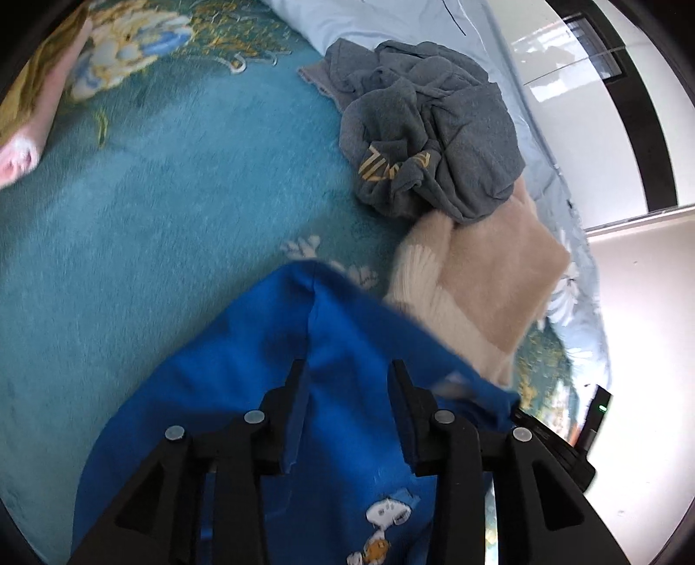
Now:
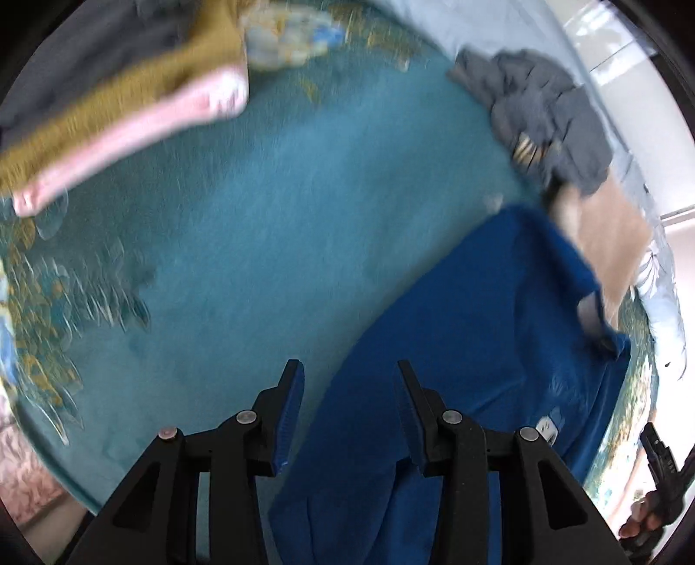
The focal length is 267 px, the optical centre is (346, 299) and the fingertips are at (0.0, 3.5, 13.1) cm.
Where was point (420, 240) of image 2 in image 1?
[174, 315]
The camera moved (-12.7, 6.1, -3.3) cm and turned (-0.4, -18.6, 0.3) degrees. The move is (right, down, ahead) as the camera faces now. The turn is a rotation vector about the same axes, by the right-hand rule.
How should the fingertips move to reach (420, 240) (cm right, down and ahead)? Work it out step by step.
In image 1: (174, 315)
Lens distortion: too large to triangulate
Depth by eye: about 21.9 cm
Right of the camera: about 6.4 cm
Down from the camera: about -5.1 cm
From the fingertips = (right, down, depth) - fingertips = (6.4, -5.1, 21.9) - (0.0, 3.5, 13.1) = (6.4, -8.6, 8.8) cm
If I closed now, would that point be between the fingertips? no
